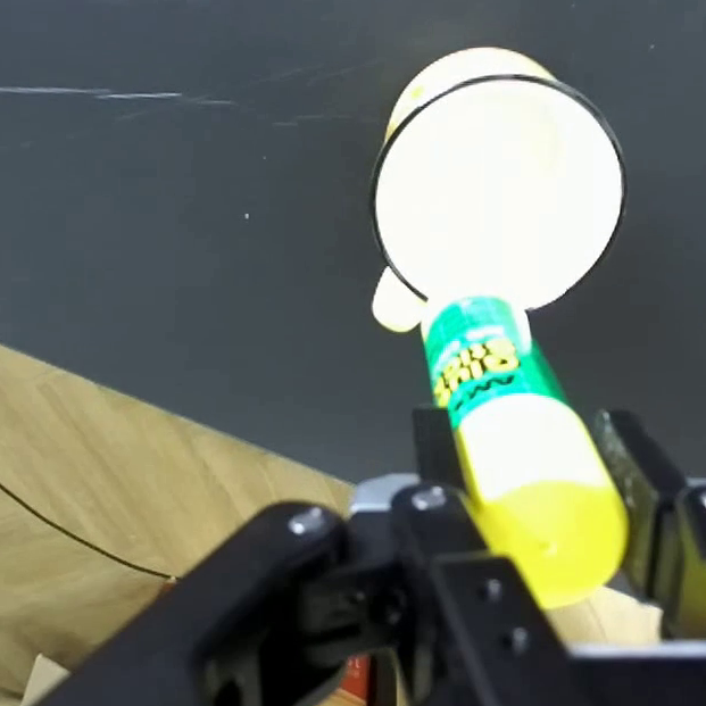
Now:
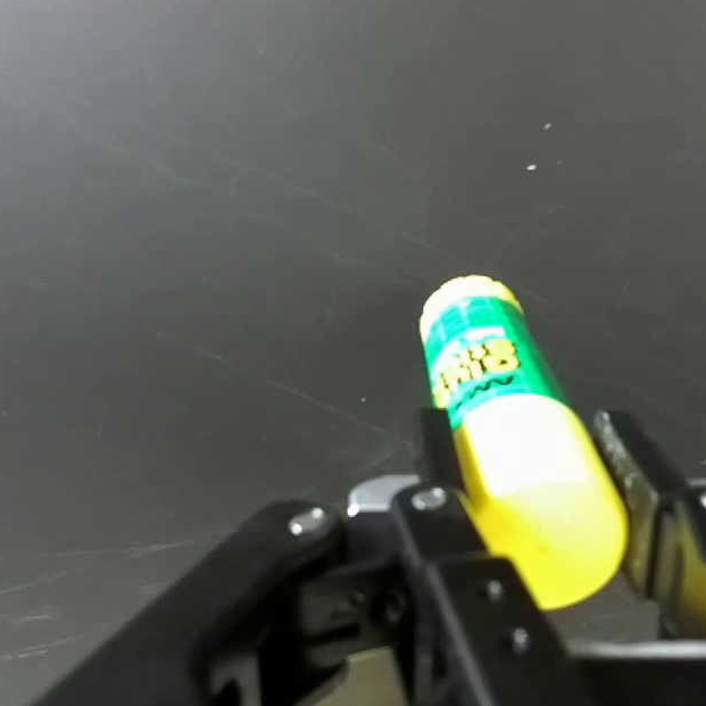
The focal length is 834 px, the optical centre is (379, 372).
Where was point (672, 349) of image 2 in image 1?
out of view
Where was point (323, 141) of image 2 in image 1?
out of view
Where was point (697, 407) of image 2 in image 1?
out of view
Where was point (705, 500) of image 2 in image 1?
on the gripper
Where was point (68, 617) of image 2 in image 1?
out of view
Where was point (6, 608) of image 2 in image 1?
out of view
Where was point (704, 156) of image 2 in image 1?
out of view
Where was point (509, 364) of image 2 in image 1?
moved
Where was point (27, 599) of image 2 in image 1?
out of view
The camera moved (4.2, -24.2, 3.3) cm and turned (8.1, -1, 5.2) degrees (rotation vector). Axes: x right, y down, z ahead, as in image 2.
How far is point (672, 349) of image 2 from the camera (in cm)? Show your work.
Match in image 1: out of view, so can't triangulate
Depth ≈ 28.2 cm
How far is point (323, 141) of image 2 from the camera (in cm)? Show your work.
Match in image 1: out of view, so can't triangulate
Depth ≈ 25.4 cm
